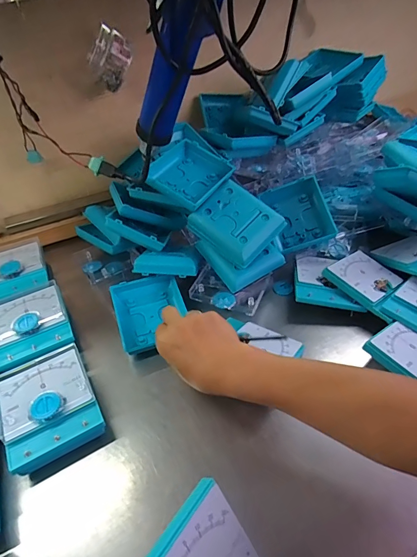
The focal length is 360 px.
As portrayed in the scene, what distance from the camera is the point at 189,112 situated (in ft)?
2.28

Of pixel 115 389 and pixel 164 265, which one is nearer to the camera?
pixel 115 389

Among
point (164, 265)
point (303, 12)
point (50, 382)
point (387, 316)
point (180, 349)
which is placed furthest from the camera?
point (303, 12)

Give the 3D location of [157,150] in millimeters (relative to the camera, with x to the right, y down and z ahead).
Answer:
(-83, -208, 587)

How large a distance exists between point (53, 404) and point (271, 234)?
34.8 centimetres

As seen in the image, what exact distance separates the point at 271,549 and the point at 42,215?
64.3cm

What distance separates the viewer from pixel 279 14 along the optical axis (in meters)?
0.72

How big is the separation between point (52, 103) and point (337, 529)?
0.71 m

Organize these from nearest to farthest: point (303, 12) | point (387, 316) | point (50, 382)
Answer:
1. point (50, 382)
2. point (387, 316)
3. point (303, 12)

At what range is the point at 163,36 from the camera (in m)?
0.34

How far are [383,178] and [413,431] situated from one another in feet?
1.28

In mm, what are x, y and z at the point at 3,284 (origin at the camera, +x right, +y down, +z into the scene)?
(-313, 10, 550)

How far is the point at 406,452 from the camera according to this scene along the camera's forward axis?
0.887 feet

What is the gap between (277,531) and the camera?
33.7cm

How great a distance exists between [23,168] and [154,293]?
349mm

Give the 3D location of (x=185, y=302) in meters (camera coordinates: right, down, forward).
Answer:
(-0.033, 0.034, 0.514)

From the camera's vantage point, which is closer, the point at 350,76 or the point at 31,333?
the point at 31,333

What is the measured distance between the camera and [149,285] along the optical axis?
0.55 meters

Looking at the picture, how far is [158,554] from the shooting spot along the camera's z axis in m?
0.24

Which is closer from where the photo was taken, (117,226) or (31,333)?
(31,333)

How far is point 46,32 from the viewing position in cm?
55.3

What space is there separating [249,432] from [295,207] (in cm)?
35.5

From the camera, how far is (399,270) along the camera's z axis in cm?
53.1
